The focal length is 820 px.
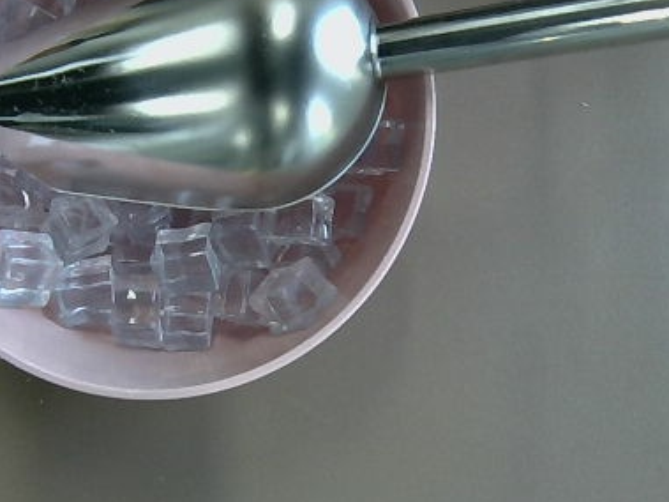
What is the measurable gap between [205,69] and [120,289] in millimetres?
99

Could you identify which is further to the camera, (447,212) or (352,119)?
(447,212)

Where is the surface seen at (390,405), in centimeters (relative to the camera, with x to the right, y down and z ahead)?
(2.6, 7.2, 37.7)

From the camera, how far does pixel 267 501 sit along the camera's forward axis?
1.220 feet

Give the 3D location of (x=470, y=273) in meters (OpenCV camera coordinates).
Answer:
(0.063, 0.010, 0.384)

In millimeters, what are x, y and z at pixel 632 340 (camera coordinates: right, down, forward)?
(137, 41, 383)

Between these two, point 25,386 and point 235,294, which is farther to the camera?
point 25,386

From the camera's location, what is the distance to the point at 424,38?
0.906 ft

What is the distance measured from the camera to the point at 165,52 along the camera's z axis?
283 mm

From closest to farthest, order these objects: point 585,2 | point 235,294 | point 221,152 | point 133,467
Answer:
point 585,2 → point 221,152 → point 235,294 → point 133,467

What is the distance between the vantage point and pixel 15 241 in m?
0.31

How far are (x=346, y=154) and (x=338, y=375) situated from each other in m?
0.13

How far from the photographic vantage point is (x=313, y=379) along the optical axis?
0.38 metres

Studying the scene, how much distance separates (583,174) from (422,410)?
0.435ft

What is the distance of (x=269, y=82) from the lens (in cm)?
27.6

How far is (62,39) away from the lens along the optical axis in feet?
0.98

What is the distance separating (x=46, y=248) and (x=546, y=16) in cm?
20.0

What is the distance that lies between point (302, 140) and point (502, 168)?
13.9cm

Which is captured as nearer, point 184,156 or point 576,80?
point 184,156

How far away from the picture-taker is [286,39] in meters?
0.27

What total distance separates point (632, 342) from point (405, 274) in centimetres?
10.9

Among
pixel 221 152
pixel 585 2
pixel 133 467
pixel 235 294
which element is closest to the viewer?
pixel 585 2

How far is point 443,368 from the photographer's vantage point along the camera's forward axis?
38.0 centimetres
